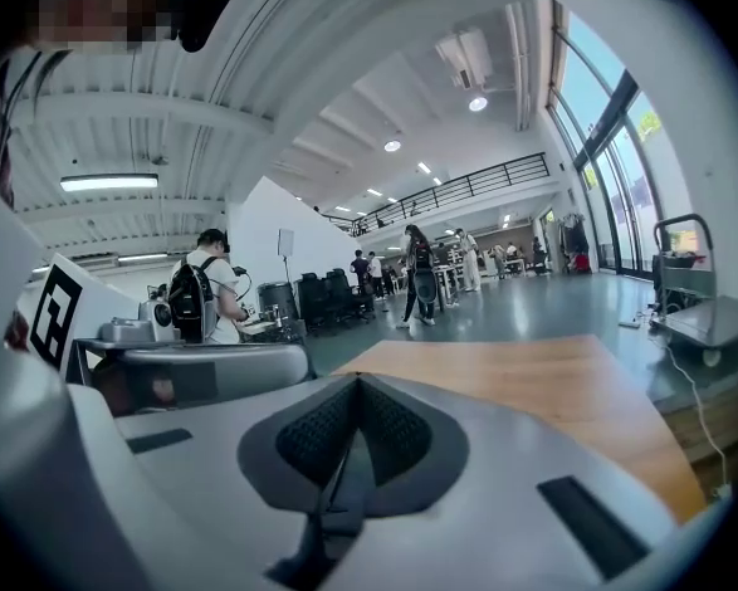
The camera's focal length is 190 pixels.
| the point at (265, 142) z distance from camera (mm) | 1516 |
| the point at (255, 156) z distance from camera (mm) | 1683 |
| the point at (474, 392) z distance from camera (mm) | 498 |
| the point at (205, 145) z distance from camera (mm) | 1357 |
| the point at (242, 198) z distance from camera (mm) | 2423 |
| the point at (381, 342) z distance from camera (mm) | 1112 |
